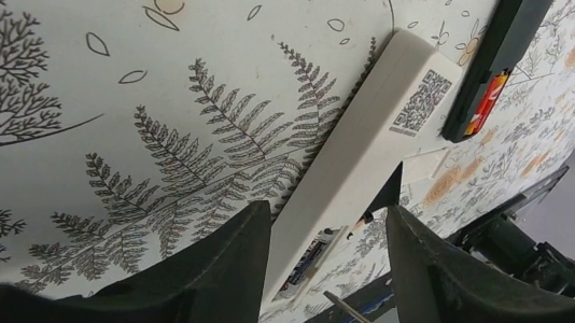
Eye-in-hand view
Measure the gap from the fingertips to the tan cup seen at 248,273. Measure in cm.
no tan cup in view
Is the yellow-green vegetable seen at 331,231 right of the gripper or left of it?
not visible
